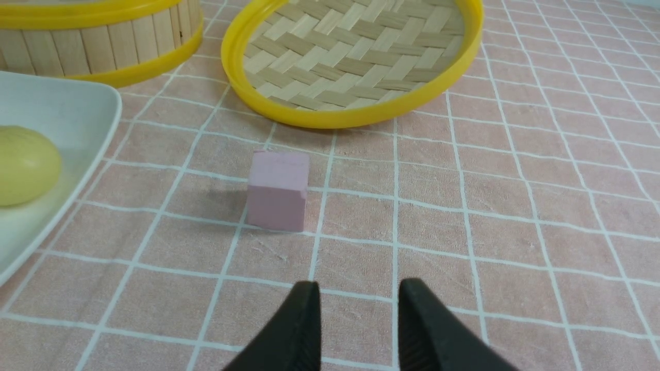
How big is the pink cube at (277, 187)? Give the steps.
Physical span ≈ 4.7 cm
Edges: (273, 229), (281, 153)
Apparent span = √((281 - 273)² + (229 - 153)²) = 76 px
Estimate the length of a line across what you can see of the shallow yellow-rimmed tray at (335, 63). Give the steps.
Physical span ≈ 20.4 cm
Edges: (223, 64), (469, 64)
Apparent span = 469 - 223 = 246 px
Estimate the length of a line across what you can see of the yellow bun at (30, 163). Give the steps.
Physical span ≈ 4.1 cm
Edges: (30, 129), (30, 200)
Apparent span = 200 - 129 = 71 px
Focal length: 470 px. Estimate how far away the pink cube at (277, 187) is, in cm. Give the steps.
Depth = focal length · physical span / apparent span = 470 · 4.7 / 76 = 29.1 cm
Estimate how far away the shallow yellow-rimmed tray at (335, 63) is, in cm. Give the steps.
Depth = focal length · physical span / apparent span = 470 · 20.4 / 246 = 39.0 cm
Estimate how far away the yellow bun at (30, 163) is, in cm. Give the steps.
Depth = focal length · physical span / apparent span = 470 · 4.1 / 71 = 27.1 cm
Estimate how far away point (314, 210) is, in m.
0.30
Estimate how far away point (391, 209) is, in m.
0.31
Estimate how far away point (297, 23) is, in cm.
45.0
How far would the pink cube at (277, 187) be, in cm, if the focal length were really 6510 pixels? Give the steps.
Depth = focal length · physical span / apparent span = 6510 · 4.7 / 76 = 402.6 cm
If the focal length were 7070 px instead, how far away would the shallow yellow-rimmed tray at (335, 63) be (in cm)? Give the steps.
Depth = focal length · physical span / apparent span = 7070 · 20.4 / 246 = 586.3 cm
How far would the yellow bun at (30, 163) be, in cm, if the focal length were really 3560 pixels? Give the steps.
Depth = focal length · physical span / apparent span = 3560 · 4.1 / 71 = 205.6 cm
